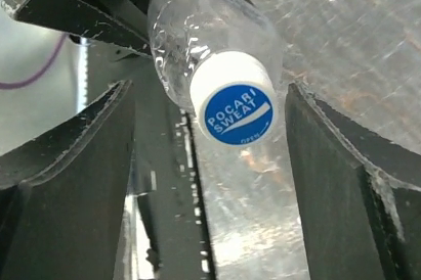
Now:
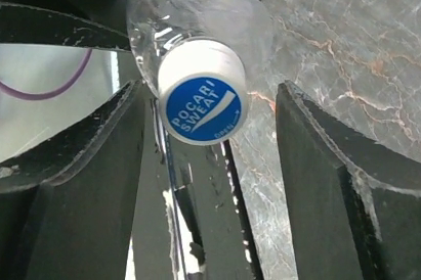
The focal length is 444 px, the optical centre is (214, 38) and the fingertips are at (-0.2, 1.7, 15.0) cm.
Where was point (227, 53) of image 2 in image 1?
[262, 68]
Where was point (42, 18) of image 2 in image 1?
[71, 7]
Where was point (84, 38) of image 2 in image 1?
[102, 32]
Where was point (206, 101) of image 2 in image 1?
[244, 108]
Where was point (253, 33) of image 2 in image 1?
[276, 54]
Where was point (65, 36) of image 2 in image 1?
[85, 27]
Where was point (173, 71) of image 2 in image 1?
[215, 76]
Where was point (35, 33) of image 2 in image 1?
[61, 19]
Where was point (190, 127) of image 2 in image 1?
[222, 128]
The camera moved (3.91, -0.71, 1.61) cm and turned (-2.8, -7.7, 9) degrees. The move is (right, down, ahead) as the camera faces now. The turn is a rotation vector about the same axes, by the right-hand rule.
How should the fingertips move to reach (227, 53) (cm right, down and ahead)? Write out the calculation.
Match in image 1: (262, 68)
Lens distortion: small
Without the rotation = (262, 68) rotated by (2.8, 7.7, -9) degrees = (326, 34)
Disparity in x = 326 - 227 = 99 px
Pixels from centre = 326 - 214 = 112 px
Depth = (focal length * move right - pixels from centre * move ahead) / disparity = (444 * 3.91 - 112 * 1.61) / 99 = (1736.04 - 180.32) / 99 = 1555.72 / 99 = 15.7 cm
Right of the camera = (x - centre x) * depth / focal length = (227 - 214) * 15.7 / 444 = 0.5 cm
Down from the camera = (y - centre y) * depth / focal length = (53 - 38) * 15.7 / 444 = 0.5 cm
From the fingertips = (right, down, depth) - fingertips = (0.5, 0.5, 15.7) - (-0.2, 1.7, 15.0) = (0.7, -1.2, 0.7) cm
Between the fingers? maybe
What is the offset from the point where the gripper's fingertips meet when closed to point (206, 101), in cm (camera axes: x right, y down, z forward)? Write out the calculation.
Match in image 1: (244, 108)
Lens distortion: small
Without the rotation = (244, 108) rotated by (2.8, 7.7, -9) degrees = (313, 77)
Disparity in x = 313 - 206 = 107 px
Pixels from centre = 313 - 214 = 99 px
Depth = (focal length * move right - pixels from centre * move ahead) / disparity = (444 * 3.91 - 99 * 1.61) / 107 = (1736.04 - 159.39) / 107 = 1576.65 / 107 = 14.7 cm
Right of the camera = (x - centre x) * depth / focal length = (206 - 214) * 14.7 / 444 = -0.3 cm
Down from the camera = (y - centre y) * depth / focal length = (101 - 38) * 14.7 / 444 = 2.1 cm
From the fingertips = (right, down, depth) - fingertips = (-0.3, 2.1, 14.7) - (-0.2, 1.7, 15.0) = (-0.1, 0.4, -0.3) cm
Between the fingers? yes
